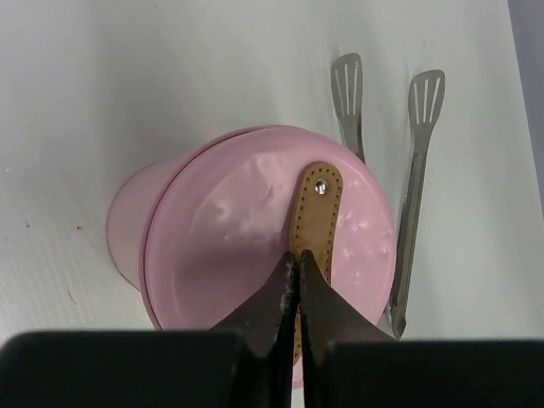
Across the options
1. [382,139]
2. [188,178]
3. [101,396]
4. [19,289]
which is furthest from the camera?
[382,139]

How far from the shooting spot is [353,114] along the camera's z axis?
0.365 metres

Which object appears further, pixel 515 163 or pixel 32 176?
pixel 515 163

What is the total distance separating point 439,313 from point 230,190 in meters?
0.390

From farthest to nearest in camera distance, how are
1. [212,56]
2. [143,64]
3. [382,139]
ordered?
[382,139]
[212,56]
[143,64]

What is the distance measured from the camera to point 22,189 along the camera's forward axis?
26.8cm

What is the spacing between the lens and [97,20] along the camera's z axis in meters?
0.290

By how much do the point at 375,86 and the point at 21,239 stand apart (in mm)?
329

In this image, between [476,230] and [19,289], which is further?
[476,230]

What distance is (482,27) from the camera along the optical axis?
49.6 centimetres

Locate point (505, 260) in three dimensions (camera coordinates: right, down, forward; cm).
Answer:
(30.4, 7.4, 51.6)

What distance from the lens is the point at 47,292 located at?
27.5 cm

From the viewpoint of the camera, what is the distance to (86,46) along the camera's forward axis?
287 millimetres

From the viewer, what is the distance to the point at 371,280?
17.7 cm

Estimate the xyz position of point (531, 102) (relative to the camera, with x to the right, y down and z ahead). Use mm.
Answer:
(384, -150, 585)

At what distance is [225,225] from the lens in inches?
5.74

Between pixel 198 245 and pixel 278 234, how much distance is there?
2.9cm

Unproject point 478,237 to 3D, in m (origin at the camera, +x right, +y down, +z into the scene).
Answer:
(0.252, 0.041, 0.489)

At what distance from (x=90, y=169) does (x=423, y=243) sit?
33.3 cm

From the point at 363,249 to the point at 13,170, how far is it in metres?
0.224

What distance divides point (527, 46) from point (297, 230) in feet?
1.953

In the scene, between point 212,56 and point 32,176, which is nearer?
point 32,176

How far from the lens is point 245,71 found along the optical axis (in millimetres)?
342
